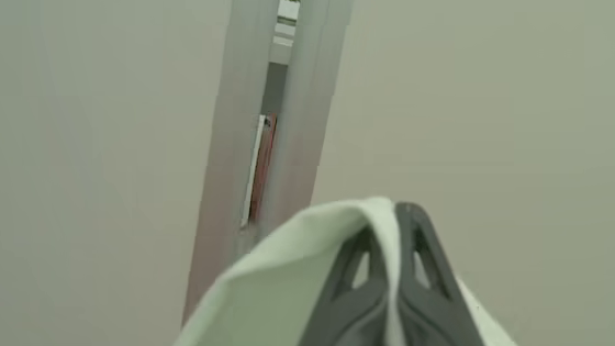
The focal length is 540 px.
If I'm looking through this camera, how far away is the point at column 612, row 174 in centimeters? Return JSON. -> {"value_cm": 50.3}
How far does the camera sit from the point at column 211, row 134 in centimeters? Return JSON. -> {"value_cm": 40.4}
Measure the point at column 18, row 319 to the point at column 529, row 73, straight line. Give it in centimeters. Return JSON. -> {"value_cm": 45.0}
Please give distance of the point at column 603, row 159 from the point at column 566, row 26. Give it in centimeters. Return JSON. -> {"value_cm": 13.7}
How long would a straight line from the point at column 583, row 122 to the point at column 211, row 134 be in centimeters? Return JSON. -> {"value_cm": 34.3}
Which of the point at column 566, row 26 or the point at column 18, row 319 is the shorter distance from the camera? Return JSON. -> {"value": "point at column 18, row 319"}
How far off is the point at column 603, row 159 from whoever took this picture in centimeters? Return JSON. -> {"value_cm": 49.6}
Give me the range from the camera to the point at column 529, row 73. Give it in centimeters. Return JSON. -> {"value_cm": 46.0}
